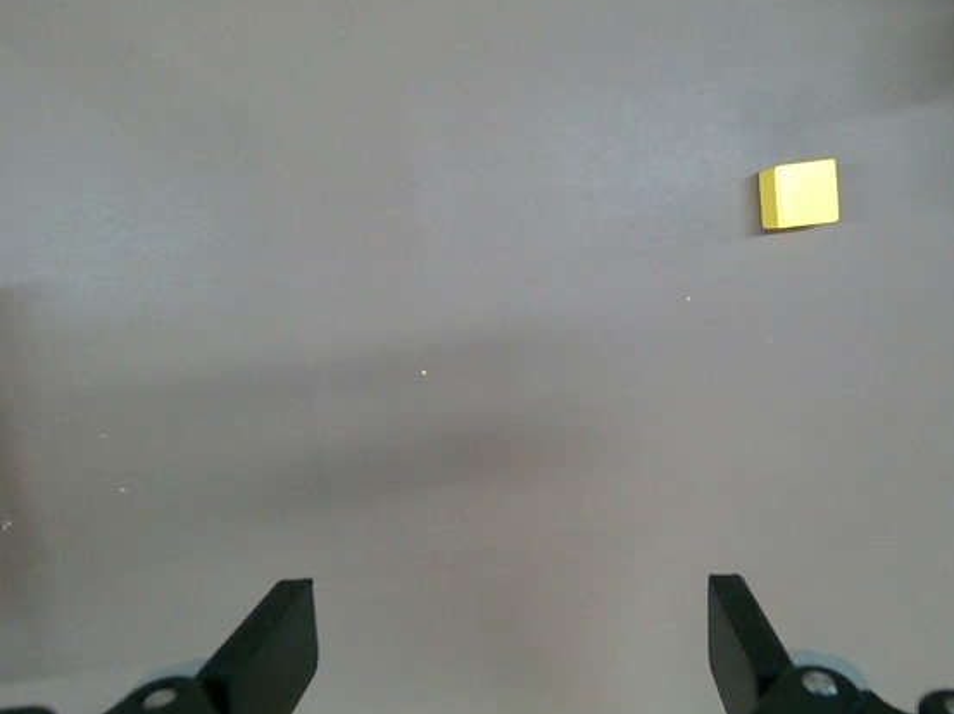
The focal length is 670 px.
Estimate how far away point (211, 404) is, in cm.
61.8
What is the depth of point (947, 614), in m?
0.635
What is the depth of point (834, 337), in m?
0.596
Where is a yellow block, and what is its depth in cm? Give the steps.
Pixel: (799, 195)
Edge pixels: (761, 199), (838, 189)
Span in the image = √((838 - 761)² + (199 - 189)²) = 78 px
Real span ≈ 6.0 cm
Depth = focal length × real span / span in the image = 670 × 6.0 / 78 = 51.5 cm
